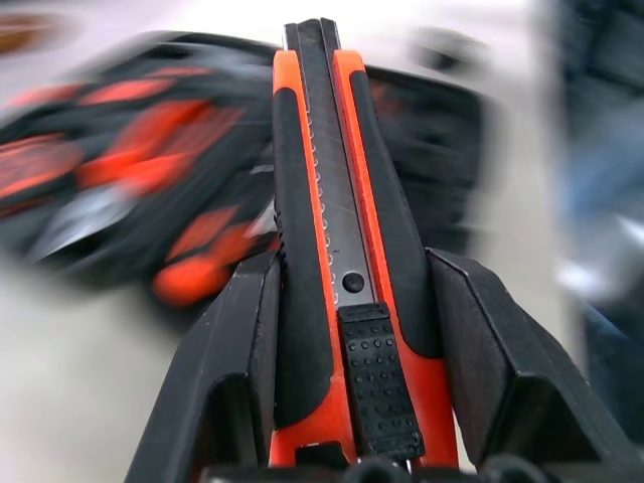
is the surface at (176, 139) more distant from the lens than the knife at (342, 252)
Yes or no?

yes

